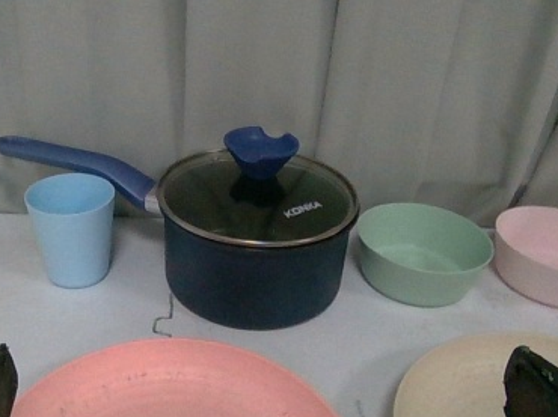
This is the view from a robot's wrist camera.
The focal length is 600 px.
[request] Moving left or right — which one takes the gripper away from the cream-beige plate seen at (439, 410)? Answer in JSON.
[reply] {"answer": "left"}
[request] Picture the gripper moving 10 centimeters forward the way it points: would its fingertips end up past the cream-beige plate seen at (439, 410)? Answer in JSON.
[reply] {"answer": false}
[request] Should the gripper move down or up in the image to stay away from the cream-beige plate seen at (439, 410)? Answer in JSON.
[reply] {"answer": "up"}
